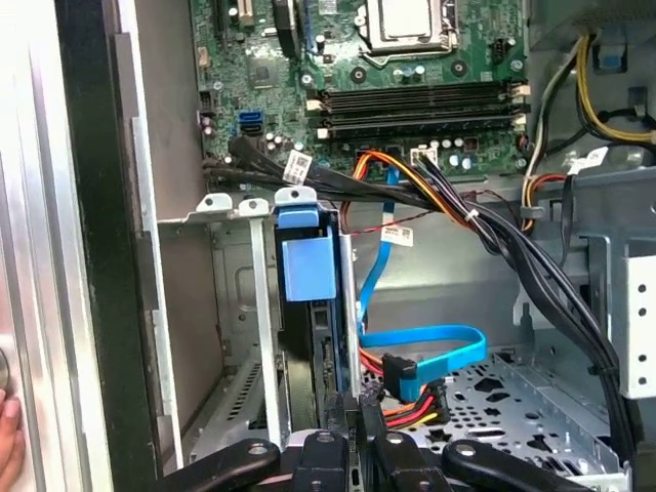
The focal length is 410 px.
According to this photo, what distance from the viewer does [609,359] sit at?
0.655 ft

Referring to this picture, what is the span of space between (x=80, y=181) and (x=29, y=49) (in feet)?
0.842

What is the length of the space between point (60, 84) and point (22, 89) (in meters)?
0.234

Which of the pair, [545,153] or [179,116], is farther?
[545,153]

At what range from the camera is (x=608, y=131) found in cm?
26.9

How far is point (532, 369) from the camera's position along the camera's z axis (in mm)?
311

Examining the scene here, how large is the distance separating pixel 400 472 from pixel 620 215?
0.196 metres

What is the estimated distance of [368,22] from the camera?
29.4 centimetres

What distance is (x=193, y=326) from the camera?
261 millimetres

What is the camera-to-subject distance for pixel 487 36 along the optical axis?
0.980ft

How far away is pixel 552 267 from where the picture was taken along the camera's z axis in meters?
0.230

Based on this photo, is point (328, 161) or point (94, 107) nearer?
point (94, 107)

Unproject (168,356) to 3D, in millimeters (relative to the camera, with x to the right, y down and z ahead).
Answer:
(-64, 43, 165)

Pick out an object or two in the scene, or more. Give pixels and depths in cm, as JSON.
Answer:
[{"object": "disk", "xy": [310, 354], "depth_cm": 18.0}]

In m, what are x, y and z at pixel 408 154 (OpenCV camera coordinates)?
(0.059, -0.070, 0.290)

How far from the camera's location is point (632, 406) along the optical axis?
192 mm

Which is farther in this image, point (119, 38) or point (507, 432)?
point (507, 432)

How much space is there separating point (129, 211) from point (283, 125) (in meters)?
0.174
